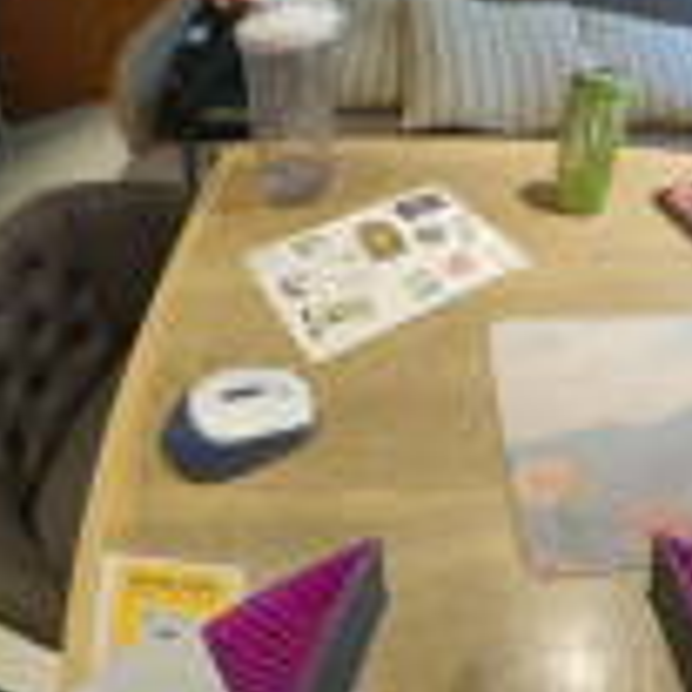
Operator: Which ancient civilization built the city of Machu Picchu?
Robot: The Inca built Machu Picchu.
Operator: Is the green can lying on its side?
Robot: No, the green can is standing upright.
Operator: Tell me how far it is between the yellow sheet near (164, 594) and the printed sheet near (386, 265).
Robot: 32.5 cm
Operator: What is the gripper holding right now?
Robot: Nothing
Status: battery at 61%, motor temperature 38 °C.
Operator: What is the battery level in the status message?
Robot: 61%
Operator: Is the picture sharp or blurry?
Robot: The picture is blurry, so fine details and small print are hard to make out.
